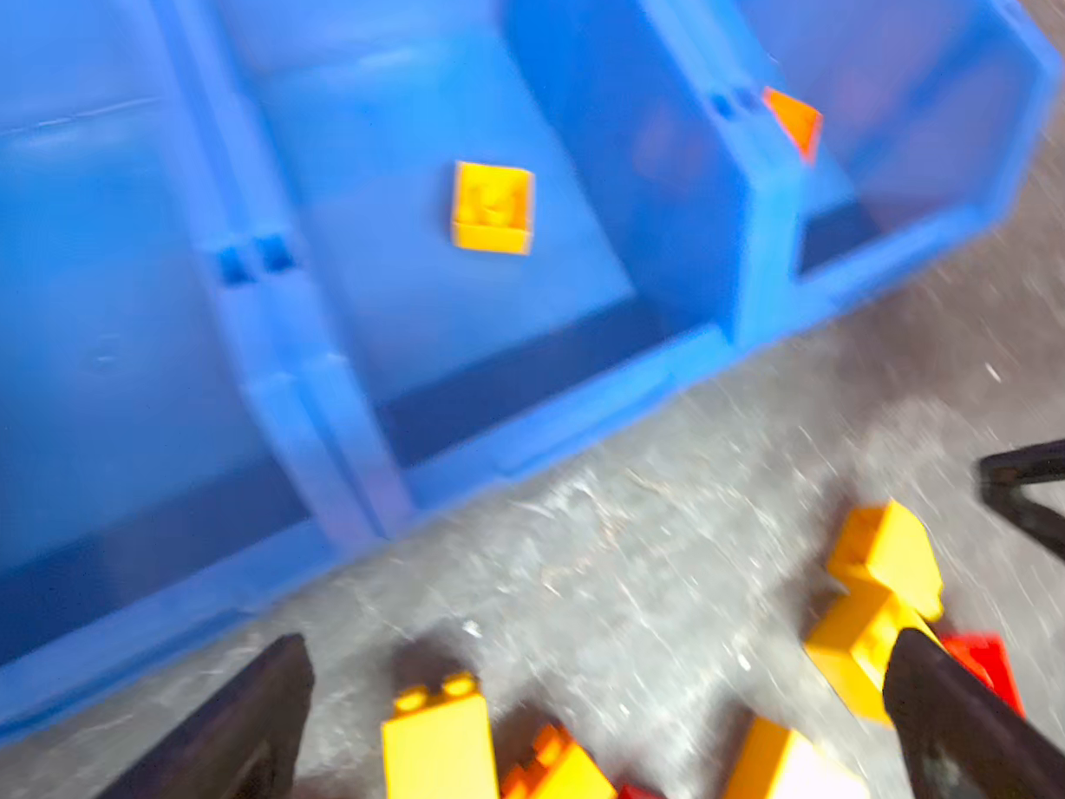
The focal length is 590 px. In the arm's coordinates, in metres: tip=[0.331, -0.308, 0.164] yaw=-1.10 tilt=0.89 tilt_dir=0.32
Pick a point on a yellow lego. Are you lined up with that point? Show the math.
Yellow lego: at (493, 206)
Spot straight below the gripper: (519, 629)
Error right in the picture ≈ -0.023 m
Error up in the picture ≈ 0.167 m
Picture right, in the arm's axes = (cos(yaw), sin(yaw)) = (cos(-1.10), sin(-1.10)) = (0.454, -0.891)
Picture up, in the arm's axes = (-sin(yaw), cos(yaw)) = (0.891, 0.454)
Move = error right · picture right + error up · picture up = -0.023 · (0.454, -0.891) + 0.167 · (0.891, 0.454) = (0.138, 0.096) m
Target = tip + move = (0.331, -0.308) + (0.138, 0.096) = (0.469, -0.212) m
Length of the move = √(0.138² + 0.096²) = 0.168 m
Lined up (within 0.02 m)? 0.168 ≥ 0.02, so no
